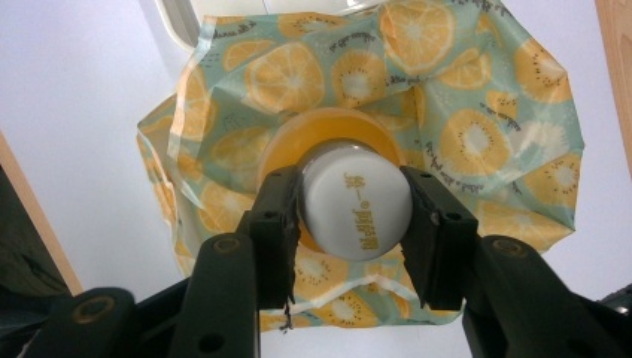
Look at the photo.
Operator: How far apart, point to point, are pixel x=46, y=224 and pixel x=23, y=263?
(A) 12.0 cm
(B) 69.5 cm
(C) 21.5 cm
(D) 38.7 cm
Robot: A
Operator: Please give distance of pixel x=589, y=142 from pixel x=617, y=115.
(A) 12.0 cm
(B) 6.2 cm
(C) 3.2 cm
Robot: B
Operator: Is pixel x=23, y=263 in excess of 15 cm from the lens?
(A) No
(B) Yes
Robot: B
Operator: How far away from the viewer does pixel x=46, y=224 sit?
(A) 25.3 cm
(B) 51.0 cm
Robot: A
